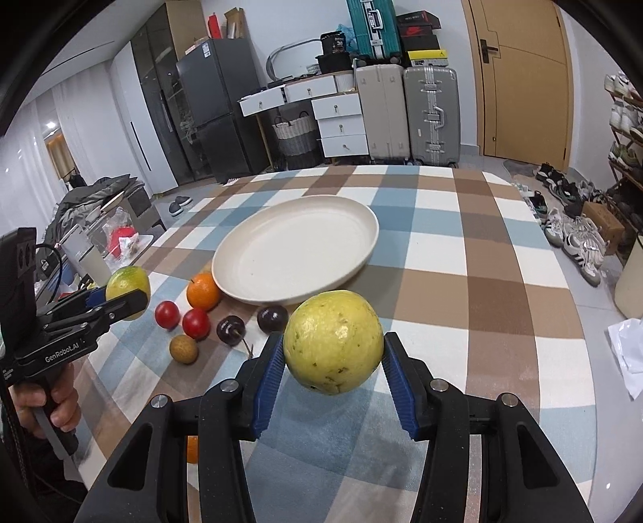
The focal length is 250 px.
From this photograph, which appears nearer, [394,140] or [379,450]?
[379,450]

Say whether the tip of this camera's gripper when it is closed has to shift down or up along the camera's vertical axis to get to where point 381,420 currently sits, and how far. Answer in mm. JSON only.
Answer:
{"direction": "down", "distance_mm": 74}

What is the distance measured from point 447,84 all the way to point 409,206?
5.707 feet

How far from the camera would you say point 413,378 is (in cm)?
7.9

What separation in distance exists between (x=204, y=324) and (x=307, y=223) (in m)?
0.22

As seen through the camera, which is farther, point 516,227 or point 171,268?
point 171,268

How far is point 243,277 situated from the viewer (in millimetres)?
318

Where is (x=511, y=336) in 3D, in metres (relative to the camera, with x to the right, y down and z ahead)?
(0.173, 0.056, 0.189)

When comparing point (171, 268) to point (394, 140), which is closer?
point (171, 268)

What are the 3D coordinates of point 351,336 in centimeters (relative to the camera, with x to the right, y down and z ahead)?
(0.7, 2.4, 10.0)

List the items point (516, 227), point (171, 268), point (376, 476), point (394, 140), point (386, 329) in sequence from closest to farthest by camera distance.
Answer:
point (376, 476) < point (386, 329) < point (516, 227) < point (171, 268) < point (394, 140)

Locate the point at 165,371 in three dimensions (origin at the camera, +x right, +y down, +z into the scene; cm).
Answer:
(-20.1, 11.1, 23.0)

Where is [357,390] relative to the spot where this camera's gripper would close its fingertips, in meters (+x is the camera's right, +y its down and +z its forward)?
(0.019, 0.057, 0.062)

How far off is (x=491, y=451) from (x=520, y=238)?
0.34m

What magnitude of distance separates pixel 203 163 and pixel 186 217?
8.908 ft

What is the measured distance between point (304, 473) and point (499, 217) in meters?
0.42

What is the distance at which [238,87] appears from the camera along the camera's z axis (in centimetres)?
178.2

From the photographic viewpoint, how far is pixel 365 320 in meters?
0.11

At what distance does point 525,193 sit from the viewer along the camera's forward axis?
103.4 centimetres

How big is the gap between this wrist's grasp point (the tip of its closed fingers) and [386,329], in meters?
0.11

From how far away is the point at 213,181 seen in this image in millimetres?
2696

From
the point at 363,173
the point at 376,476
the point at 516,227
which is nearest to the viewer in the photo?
the point at 376,476

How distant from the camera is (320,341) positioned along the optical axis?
0.327ft

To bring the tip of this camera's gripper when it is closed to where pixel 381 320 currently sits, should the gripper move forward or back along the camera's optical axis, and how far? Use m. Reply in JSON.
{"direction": "forward", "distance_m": 0.109}

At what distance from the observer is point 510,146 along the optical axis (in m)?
1.75

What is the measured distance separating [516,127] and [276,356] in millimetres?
2820

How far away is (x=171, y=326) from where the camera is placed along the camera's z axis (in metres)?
0.27
